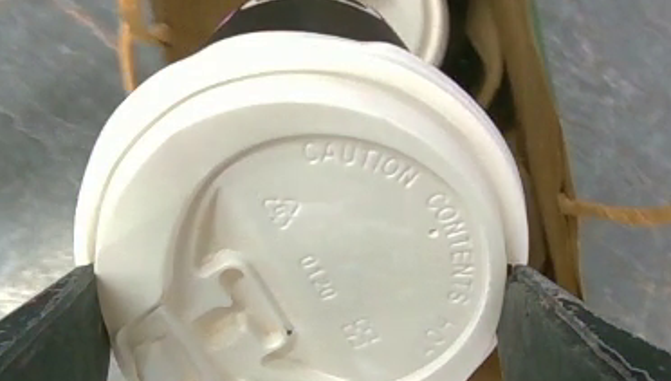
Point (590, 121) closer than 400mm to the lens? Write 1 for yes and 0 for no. 0
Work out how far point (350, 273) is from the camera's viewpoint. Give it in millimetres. Point (350, 273) lies at roughly 144mm from the camera.
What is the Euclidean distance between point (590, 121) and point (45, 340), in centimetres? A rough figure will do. The direct distance between point (590, 121) and point (45, 340) works out to 50cm.
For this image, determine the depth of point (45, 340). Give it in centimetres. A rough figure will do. From the lens, point (45, 340) is about 11cm away.
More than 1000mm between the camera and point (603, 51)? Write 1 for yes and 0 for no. 0
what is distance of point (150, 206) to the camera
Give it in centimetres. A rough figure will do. In this image, the depth of point (150, 206) is roughly 14cm.
